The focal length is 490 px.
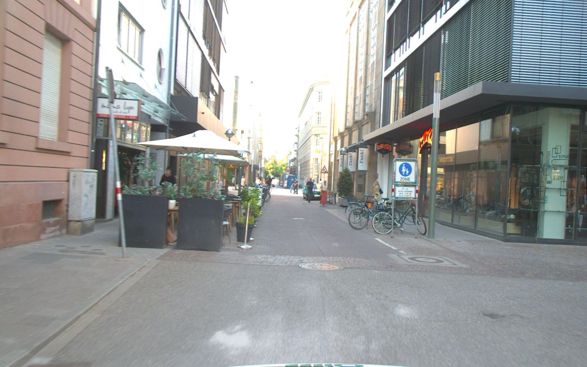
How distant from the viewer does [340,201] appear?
32.3m

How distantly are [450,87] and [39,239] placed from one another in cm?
1462

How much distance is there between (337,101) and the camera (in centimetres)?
5693

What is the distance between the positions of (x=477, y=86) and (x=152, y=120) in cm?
1162

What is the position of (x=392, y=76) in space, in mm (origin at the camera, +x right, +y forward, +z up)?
(5417, 28470, 5722)

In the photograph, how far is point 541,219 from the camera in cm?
1446

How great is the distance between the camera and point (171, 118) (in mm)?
20757

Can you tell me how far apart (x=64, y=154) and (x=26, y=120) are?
1837 millimetres

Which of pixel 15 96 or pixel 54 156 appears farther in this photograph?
pixel 54 156

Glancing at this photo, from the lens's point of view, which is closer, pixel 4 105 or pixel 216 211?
pixel 4 105

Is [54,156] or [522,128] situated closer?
[54,156]

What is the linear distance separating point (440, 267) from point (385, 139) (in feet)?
61.6

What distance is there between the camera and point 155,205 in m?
9.78

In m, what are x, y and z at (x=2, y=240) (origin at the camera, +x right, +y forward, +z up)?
(-4.95, 8.26, -0.95)

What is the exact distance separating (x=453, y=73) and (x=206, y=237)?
1247 cm

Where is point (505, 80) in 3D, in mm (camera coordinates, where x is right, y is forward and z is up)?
(5968, 14235, 2747)

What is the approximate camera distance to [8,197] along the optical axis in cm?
841

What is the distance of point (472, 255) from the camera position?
11478 mm

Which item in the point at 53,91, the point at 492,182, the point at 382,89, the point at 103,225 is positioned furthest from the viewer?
the point at 382,89

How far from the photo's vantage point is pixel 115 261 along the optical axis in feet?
26.6

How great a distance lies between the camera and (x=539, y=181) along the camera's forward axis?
50.1ft

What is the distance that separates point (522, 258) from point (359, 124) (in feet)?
88.8

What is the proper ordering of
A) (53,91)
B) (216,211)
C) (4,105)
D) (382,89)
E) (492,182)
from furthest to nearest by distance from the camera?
1. (382,89)
2. (492,182)
3. (53,91)
4. (216,211)
5. (4,105)
